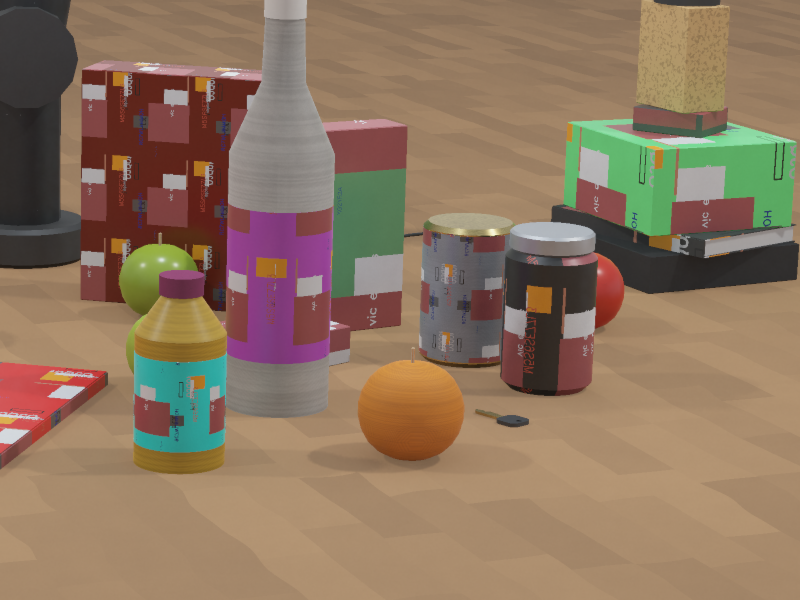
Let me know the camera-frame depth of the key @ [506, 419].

~6.2 feet

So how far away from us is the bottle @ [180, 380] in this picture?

~5.7 feet

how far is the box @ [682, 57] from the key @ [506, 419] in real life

~1.9 feet

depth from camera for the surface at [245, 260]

~6.2 feet

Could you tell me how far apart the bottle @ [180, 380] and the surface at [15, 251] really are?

~2.1 feet

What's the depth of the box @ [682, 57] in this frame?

~7.7 feet

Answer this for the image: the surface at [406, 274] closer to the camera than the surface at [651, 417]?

nope

